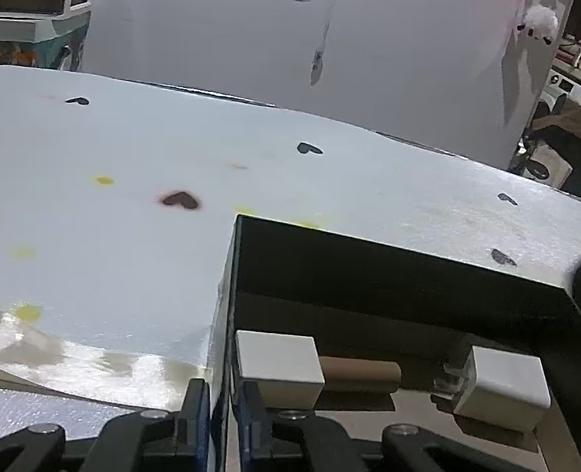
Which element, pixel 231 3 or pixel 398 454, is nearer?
pixel 398 454

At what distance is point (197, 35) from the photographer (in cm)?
113.1

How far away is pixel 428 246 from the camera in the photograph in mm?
426

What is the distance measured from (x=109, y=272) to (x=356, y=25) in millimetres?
1032

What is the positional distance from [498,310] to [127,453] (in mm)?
248

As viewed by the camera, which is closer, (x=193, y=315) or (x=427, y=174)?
(x=193, y=315)

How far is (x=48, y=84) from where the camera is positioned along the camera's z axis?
0.535 m

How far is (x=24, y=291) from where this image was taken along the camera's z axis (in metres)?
0.252

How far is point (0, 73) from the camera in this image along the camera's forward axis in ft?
1.787

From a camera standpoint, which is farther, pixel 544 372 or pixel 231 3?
pixel 231 3

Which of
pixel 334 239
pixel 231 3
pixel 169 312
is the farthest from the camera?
pixel 231 3

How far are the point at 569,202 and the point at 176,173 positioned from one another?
1.873 ft

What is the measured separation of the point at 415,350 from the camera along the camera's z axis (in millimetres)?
285

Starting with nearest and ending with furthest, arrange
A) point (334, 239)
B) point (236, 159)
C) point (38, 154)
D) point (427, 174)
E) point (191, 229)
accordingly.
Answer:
point (334, 239) < point (191, 229) < point (38, 154) < point (236, 159) < point (427, 174)

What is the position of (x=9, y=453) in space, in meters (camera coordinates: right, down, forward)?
(-0.049, 0.038, 0.074)

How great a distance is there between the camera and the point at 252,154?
1.608ft

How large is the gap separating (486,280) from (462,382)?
5.7cm

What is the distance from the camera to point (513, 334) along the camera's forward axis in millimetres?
287

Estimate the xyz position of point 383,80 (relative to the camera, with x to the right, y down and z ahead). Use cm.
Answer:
(23.4, -38.2, 120.1)

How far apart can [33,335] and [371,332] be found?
0.179 meters

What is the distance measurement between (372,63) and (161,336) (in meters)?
1.072

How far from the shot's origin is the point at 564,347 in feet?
0.859

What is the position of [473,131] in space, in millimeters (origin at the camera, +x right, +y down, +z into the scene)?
(487, -279, 1265)
